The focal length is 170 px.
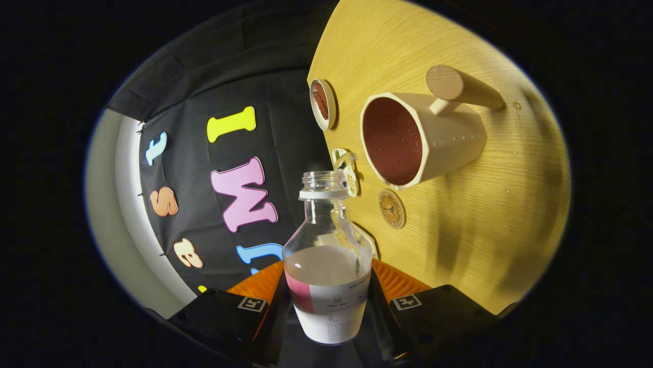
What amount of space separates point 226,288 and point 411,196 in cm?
113.9

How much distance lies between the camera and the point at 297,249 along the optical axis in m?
0.100

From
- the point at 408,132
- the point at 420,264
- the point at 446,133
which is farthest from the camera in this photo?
the point at 420,264

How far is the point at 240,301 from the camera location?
0.062 m

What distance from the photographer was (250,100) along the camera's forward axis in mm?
687

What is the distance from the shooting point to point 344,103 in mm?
412

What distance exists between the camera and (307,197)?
10.7cm

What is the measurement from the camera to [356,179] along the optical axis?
0.477 metres

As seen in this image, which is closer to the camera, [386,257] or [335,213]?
[335,213]

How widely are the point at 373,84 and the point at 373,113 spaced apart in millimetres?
203

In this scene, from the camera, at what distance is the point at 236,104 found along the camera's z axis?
0.674 m

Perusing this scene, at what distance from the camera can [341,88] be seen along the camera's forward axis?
0.397 metres

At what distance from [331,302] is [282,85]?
3.312ft

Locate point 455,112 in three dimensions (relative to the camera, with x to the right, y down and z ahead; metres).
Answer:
(0.114, -0.081, 0.104)

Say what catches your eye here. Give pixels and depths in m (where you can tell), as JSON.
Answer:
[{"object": "small packet", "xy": [347, 171]}, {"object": "cream cup", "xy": [433, 138], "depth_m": 0.098}, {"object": "small round wooden coaster", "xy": [392, 208], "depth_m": 0.343}, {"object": "small white-rimmed round dish", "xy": [323, 104], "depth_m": 0.508}, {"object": "clear glass bottle", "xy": [326, 266]}, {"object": "wooden table", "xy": [474, 230]}]

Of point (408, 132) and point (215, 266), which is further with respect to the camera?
point (215, 266)

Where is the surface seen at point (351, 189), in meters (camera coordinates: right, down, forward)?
(0.062, -0.004, 0.506)

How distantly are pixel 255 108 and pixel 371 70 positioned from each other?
67.6 cm
